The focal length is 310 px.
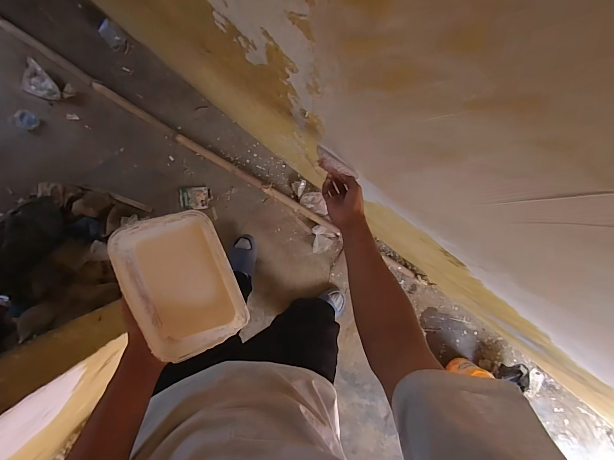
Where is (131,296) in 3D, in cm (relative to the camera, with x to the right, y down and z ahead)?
(-20.2, 7.6, 35.9)

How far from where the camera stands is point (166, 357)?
0.366 m

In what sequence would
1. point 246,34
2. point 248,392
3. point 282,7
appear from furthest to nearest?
point 246,34 → point 248,392 → point 282,7

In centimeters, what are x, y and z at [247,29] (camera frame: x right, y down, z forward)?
(-9.4, -31.5, 49.1)

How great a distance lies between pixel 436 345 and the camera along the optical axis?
1.376 meters

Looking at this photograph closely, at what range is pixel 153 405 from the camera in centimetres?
46.8

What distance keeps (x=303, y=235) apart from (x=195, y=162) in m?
0.549

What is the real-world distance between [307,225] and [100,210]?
809 mm

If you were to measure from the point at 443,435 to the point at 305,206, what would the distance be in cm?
112.0

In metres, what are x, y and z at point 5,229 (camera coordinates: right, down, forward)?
(-0.930, -0.001, 0.965)

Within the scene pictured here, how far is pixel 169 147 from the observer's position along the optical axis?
1.305 m

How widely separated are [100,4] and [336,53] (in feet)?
4.153

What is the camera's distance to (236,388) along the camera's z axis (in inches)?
17.10

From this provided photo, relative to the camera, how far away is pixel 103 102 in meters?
1.285

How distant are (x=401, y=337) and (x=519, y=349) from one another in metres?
1.319

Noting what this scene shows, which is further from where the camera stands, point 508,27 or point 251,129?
point 251,129

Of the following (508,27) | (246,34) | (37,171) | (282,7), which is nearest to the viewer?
(508,27)

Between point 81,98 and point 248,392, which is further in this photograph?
point 81,98

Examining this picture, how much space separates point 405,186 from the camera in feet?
2.107

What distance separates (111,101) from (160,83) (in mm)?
203

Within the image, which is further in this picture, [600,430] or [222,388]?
[600,430]

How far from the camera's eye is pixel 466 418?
25.8 centimetres

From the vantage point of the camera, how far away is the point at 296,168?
1.326 meters
